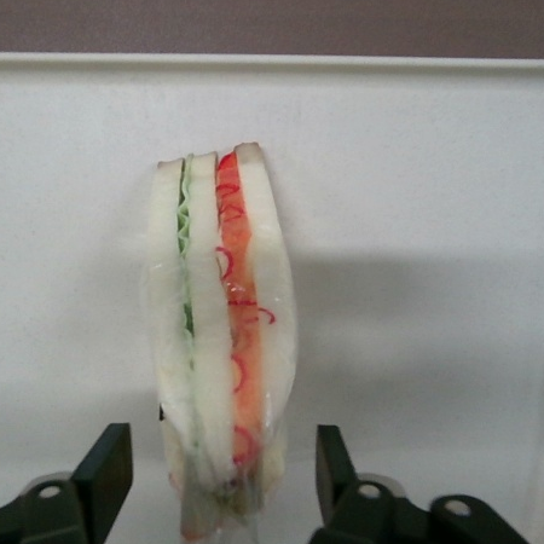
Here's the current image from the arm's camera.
Q1. camera image wise should i go up or down to be aiming at the white triangular sandwich at pixel <220, 348>
(a) down (b) up
A1. (b)

